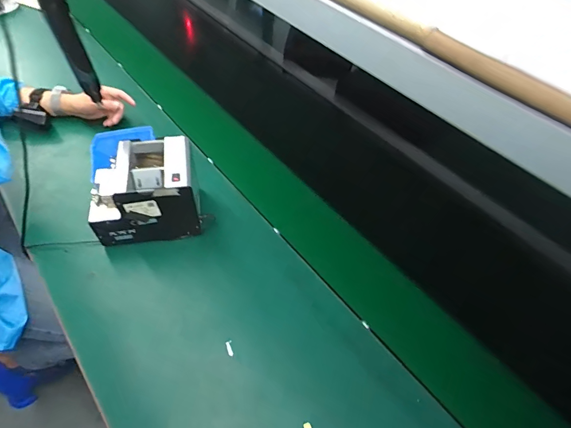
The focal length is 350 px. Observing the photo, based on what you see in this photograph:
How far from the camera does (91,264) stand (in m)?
0.652

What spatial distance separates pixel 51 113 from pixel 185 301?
615mm

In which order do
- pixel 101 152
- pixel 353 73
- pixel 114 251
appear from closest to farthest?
pixel 114 251 → pixel 101 152 → pixel 353 73

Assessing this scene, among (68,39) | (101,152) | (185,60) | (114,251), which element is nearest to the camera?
(68,39)

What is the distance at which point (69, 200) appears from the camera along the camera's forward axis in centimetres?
79.9

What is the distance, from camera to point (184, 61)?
2.555 m

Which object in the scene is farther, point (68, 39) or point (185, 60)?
point (185, 60)

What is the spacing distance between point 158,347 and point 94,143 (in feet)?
1.597

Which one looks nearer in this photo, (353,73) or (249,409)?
(249,409)

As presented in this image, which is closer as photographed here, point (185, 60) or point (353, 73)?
point (353, 73)

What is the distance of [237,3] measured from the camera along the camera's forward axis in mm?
2239

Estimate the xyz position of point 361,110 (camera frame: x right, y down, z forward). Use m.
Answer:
(0.230, -0.314, 1.063)

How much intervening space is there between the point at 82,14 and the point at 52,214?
4.048ft

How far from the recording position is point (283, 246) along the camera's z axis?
74.6cm

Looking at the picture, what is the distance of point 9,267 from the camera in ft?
2.713

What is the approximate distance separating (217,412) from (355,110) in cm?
88.6

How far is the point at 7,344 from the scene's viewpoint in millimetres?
772

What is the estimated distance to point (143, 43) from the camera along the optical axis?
5.242ft

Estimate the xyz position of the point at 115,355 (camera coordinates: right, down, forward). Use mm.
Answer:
(-274, 228, 567)

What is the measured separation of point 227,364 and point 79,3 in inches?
68.24

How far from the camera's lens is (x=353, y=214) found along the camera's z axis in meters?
1.104

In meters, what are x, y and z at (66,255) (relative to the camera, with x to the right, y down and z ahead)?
(-0.405, 0.077, 0.645)

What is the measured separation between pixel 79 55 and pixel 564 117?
2.105 ft
